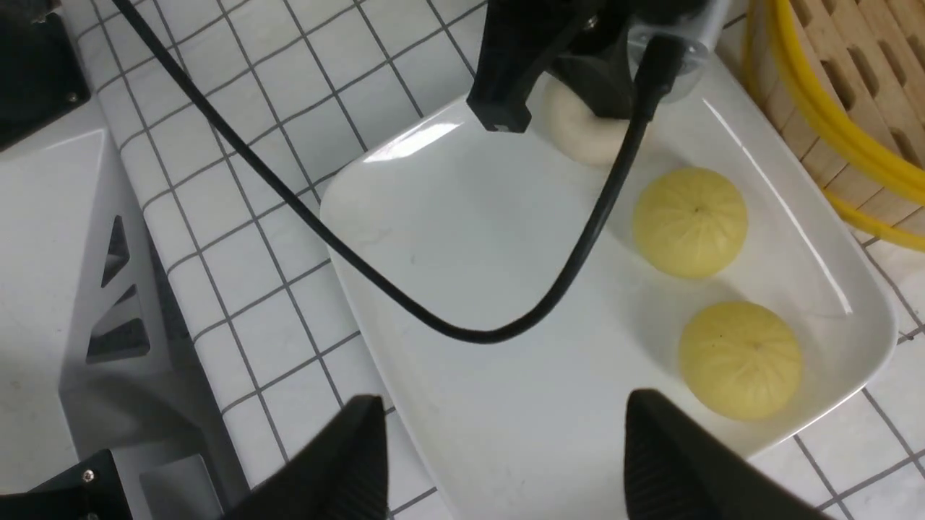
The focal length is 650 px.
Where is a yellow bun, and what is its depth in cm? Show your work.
Position in the image: (691, 214)
Opposite edges: (633, 222), (747, 222)
Apparent span = 747 - 633 = 114 px
Actual span ≈ 5.4 cm
Distance = focal length · actual span / apparent span = 650 · 5.4 / 114 = 30.8 cm
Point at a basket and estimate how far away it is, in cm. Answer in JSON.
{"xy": [833, 49], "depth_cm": 33.9}
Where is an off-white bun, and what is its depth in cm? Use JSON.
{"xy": [586, 136], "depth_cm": 33.4}
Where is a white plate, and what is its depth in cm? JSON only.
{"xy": [457, 206], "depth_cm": 38.7}
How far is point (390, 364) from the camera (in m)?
0.365
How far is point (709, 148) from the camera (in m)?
0.361
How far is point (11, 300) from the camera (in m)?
0.504
